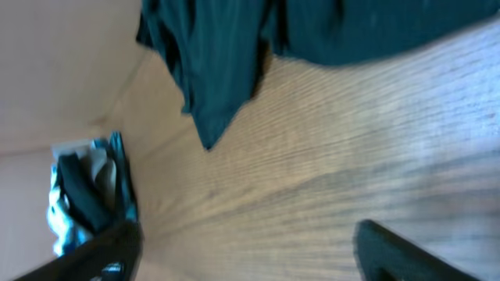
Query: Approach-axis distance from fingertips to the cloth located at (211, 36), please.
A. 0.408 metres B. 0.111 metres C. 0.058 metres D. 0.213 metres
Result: D
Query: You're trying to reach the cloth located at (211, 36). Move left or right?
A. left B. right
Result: A
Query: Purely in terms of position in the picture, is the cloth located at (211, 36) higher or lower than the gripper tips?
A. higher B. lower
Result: A
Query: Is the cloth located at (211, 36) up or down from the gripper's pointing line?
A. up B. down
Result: A
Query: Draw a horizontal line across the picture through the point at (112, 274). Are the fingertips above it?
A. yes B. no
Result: A
